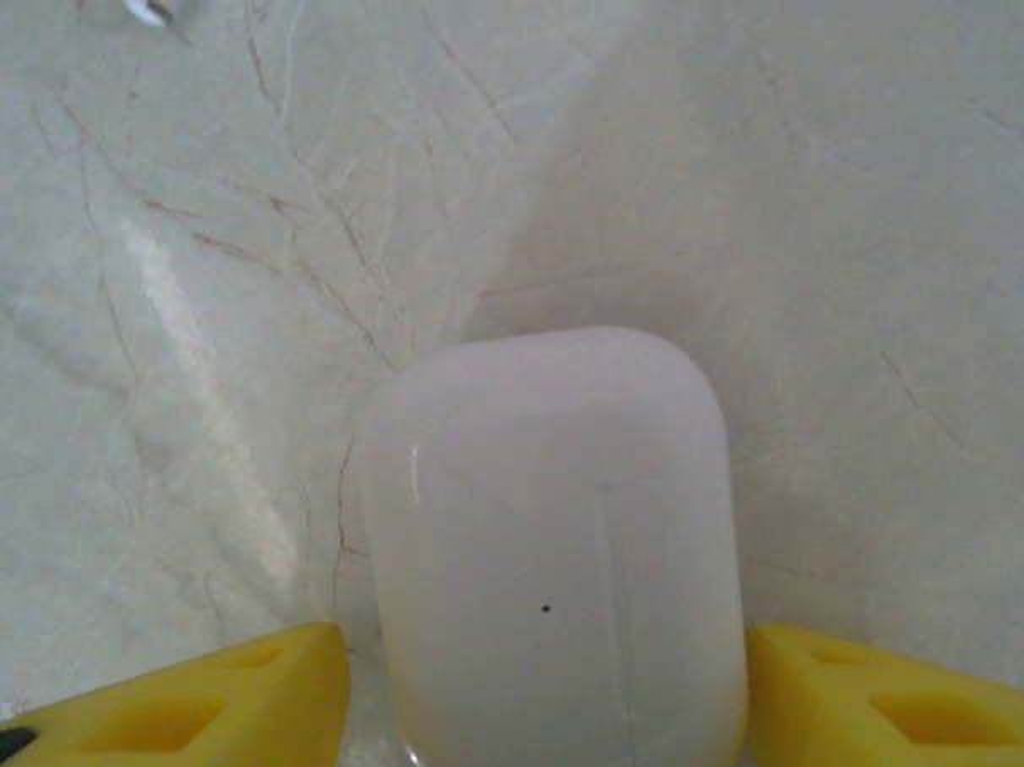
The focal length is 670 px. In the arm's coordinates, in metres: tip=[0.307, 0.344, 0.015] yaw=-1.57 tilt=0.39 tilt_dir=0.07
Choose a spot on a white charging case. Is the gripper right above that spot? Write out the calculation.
White charging case: pixel (546, 499)
Going straight down, the gripper lands at: (543, 658)
Error right in the picture ≈ 0.001 m
Error up in the picture ≈ 0.026 m
Picture right, in the arm's axes = (cos(yaw), sin(yaw)) = (cos(-1.57), sin(-1.57)) = (0.001, -1.000)
Picture up, in the arm's axes = (-sin(yaw), cos(yaw)) = (1.000, 0.001)
Move = error right × picture right + error up × picture up = 0.001 × (0.001, -1.000) + 0.026 × (1.000, 0.001) = (0.026, -0.001) m
New position = tip + move = (0.307, 0.344) + (0.026, -0.001) = (0.333, 0.343) m
Distance to move = √(0.026² + (-0.001)²) = 0.026 m
Lined up (within 0.02 m)? 0.026 ≥ 0.02, so no
